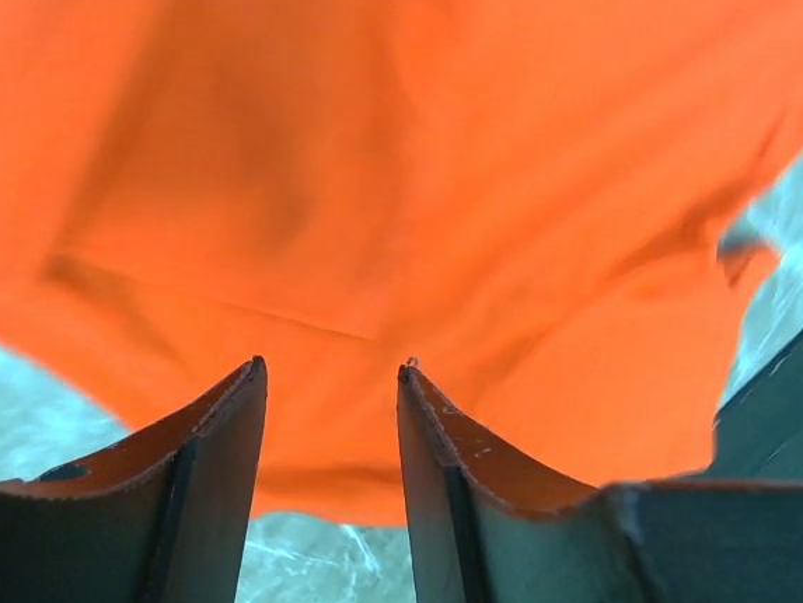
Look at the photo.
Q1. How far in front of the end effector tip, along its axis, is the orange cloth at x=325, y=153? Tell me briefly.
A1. Something like 9.6 cm.

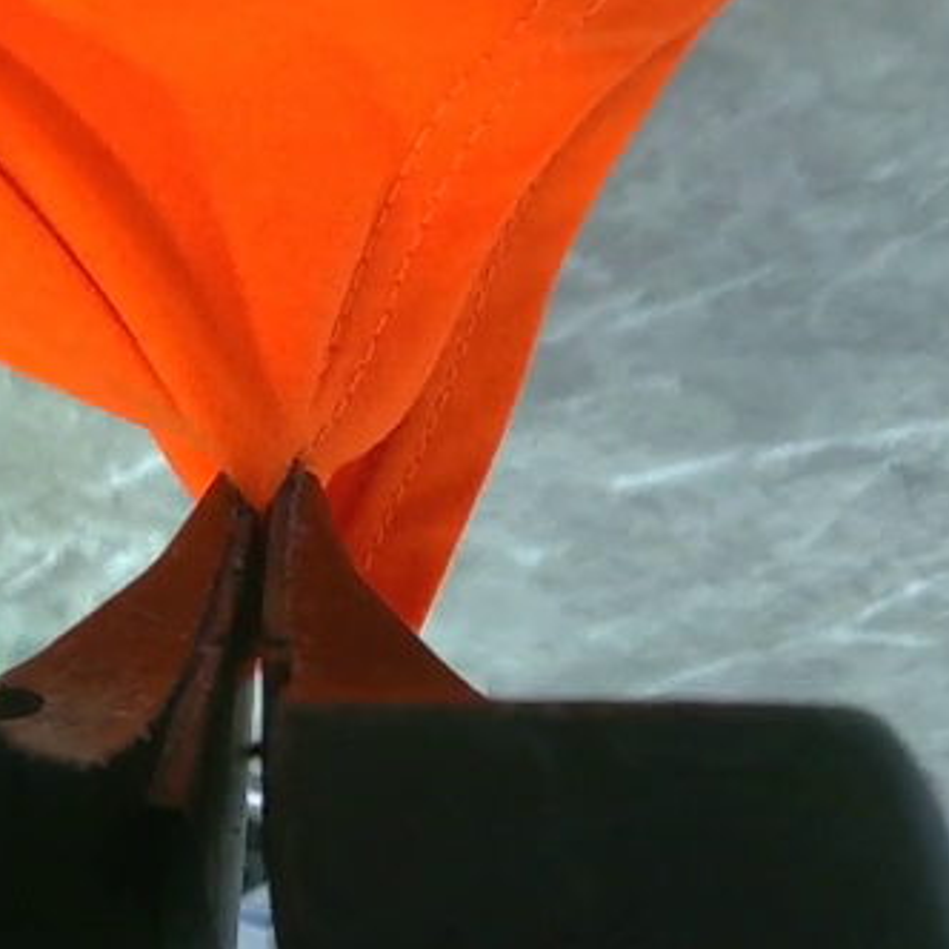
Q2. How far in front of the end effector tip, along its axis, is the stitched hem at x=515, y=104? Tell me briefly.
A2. Something like 4.7 cm.

